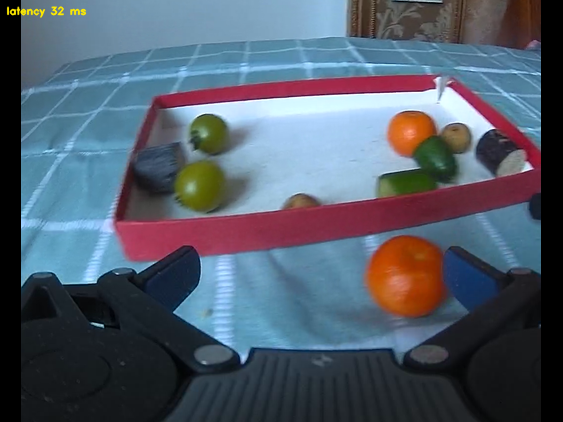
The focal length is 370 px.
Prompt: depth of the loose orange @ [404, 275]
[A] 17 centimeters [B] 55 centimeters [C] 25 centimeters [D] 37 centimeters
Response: [A] 17 centimeters

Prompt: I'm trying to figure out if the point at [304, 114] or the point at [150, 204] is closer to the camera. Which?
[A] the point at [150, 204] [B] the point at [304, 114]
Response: [A] the point at [150, 204]

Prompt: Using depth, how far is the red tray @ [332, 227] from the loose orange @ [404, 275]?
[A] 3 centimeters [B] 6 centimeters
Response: [B] 6 centimeters

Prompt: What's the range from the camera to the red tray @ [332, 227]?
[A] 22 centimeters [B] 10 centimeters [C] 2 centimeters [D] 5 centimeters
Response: [A] 22 centimeters

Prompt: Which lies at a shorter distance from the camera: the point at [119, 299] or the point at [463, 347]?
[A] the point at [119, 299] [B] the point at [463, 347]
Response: [B] the point at [463, 347]

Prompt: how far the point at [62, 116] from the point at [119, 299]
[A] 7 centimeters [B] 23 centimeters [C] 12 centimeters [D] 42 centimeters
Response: [D] 42 centimeters

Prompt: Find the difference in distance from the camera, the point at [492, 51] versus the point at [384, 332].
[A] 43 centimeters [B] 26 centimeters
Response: [A] 43 centimeters

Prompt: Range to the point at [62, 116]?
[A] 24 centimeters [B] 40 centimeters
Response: [B] 40 centimeters

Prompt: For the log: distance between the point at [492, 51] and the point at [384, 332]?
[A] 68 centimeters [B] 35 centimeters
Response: [A] 68 centimeters

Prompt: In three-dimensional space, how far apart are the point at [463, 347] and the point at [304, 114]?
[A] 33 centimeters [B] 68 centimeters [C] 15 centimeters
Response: [A] 33 centimeters

